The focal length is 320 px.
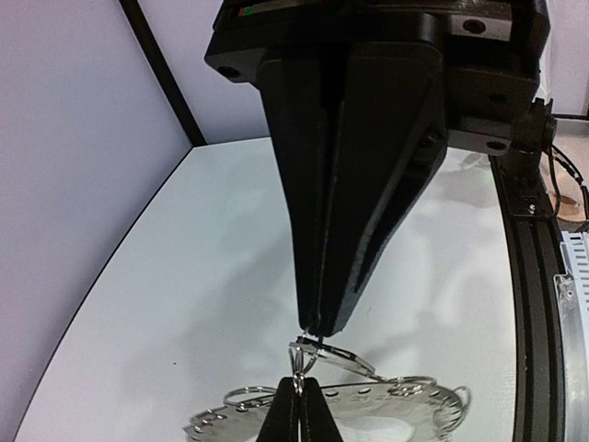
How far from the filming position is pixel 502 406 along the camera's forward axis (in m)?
0.224

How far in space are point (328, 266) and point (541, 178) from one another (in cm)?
50.7

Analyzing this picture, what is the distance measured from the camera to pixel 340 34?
65 millimetres

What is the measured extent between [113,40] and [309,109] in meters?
0.745

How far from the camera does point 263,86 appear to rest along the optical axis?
0.259ft

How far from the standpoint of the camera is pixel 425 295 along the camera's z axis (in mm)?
343

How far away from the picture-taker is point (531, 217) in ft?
1.150

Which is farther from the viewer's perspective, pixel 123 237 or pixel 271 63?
pixel 123 237

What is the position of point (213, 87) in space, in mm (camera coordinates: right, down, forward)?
(-182, -336, 723)

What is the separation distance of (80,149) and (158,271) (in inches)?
12.09

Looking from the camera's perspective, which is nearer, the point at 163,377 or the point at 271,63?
the point at 271,63

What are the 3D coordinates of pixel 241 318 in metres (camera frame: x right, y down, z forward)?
(-0.060, 0.126, 0.402)

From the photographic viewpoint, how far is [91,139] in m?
0.561

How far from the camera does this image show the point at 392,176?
0.067m

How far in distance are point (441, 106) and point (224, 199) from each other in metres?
0.554

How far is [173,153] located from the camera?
31.34 inches

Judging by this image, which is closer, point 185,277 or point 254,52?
point 254,52

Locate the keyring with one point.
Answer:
[405, 398]
